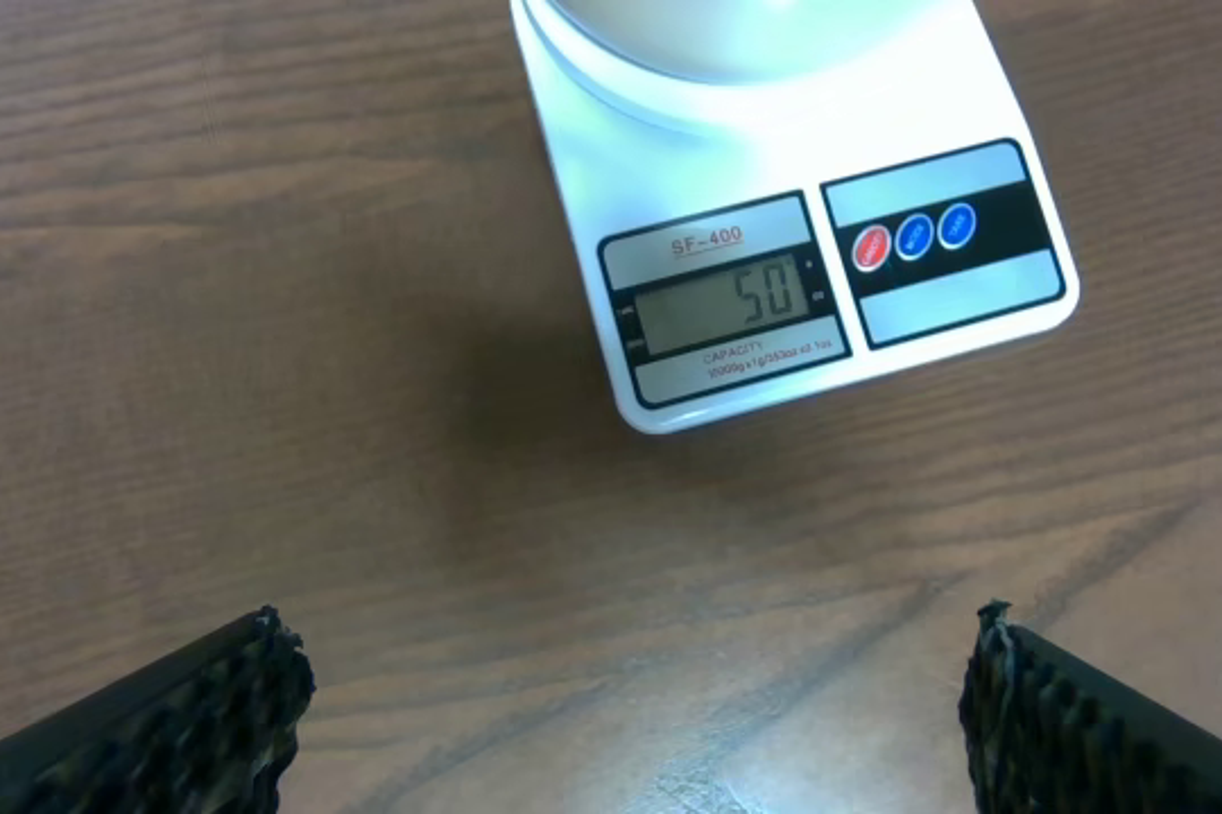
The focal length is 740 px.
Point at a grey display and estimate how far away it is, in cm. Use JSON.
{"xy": [743, 297], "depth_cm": 22.6}
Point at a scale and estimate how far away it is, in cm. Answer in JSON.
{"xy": [820, 240], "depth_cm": 22.9}
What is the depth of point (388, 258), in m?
0.25
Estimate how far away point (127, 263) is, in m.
0.25
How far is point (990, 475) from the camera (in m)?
0.23
